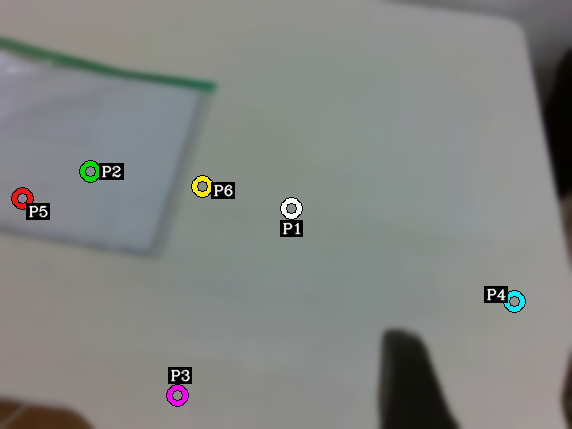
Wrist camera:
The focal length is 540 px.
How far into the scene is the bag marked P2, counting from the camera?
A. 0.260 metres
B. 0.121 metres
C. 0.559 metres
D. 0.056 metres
C
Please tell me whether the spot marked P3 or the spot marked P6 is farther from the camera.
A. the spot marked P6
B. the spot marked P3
A
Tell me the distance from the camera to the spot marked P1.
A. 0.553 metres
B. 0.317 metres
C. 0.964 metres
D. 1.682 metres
A
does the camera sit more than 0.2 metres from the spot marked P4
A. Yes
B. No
A
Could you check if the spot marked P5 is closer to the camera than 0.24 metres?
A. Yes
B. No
B
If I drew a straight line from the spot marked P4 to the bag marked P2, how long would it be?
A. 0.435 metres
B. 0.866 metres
A
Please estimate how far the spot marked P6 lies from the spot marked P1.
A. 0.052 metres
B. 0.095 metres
B
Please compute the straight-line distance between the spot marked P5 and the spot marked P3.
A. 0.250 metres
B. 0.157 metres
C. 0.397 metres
A
